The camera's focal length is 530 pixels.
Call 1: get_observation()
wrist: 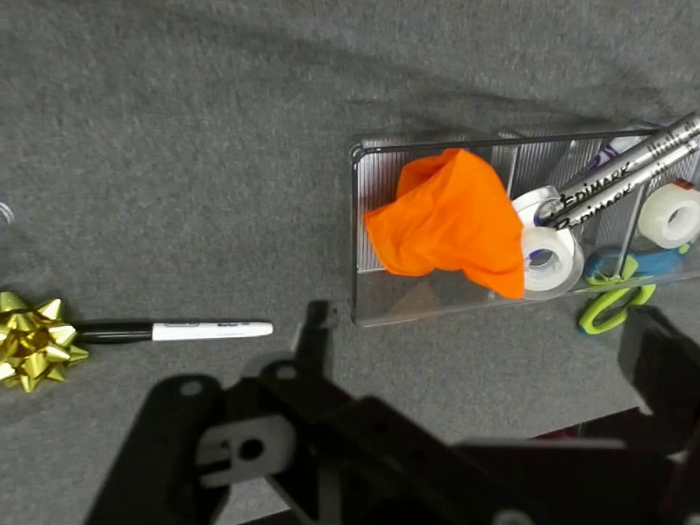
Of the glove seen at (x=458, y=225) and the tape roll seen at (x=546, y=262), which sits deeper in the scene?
I think the tape roll.

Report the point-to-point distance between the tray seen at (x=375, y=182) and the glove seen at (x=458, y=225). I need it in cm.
roughly 7.3 cm

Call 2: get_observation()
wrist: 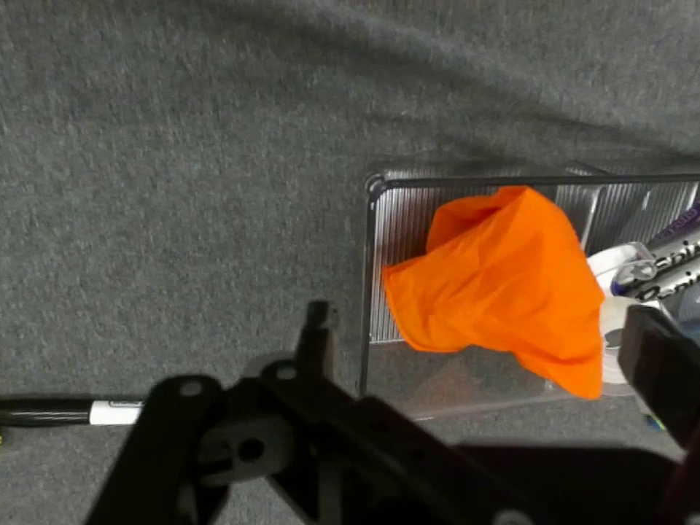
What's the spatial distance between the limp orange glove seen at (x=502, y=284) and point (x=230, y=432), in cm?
I'd say 15.8 cm.

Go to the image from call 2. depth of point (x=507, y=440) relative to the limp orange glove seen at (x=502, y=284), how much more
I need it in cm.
It's 14.6 cm deeper.

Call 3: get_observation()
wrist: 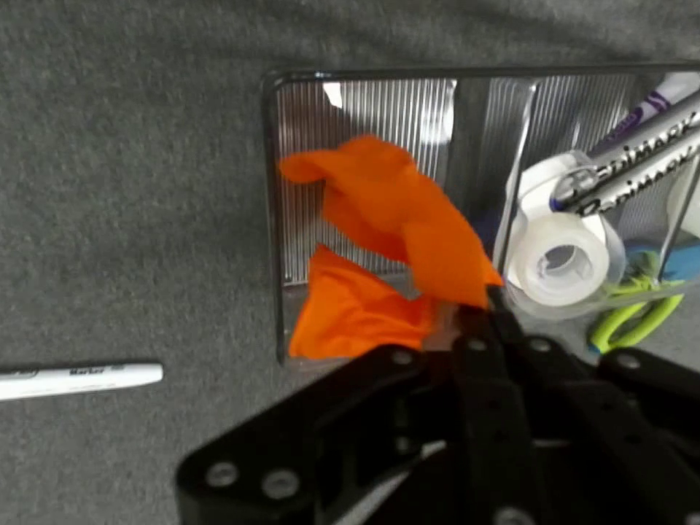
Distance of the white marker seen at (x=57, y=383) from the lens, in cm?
Depth: 26.4 cm.

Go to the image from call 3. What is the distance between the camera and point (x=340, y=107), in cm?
Roughly 24.2 cm.

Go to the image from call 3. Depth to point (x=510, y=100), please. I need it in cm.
The camera is 26.3 cm from point (x=510, y=100).

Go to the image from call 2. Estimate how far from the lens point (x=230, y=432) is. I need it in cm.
Point (x=230, y=432) sits about 11.1 cm away.

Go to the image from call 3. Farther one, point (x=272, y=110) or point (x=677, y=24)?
Point (x=677, y=24), by depth.

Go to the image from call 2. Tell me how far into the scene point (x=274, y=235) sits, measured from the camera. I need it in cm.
Its depth is about 28.1 cm.

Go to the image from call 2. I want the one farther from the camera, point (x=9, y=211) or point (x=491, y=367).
Farther: point (x=491, y=367)

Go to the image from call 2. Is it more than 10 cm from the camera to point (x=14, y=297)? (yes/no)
yes

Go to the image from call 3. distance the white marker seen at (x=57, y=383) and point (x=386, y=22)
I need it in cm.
Straight line: 22.6 cm.

